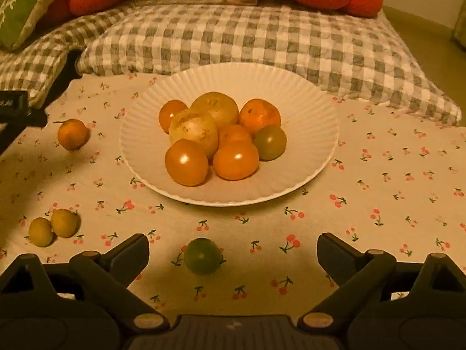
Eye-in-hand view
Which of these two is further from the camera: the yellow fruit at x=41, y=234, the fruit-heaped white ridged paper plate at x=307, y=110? fruit-heaped white ridged paper plate
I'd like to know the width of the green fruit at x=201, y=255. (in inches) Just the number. 1.0
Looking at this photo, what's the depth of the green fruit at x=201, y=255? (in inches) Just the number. 6.9
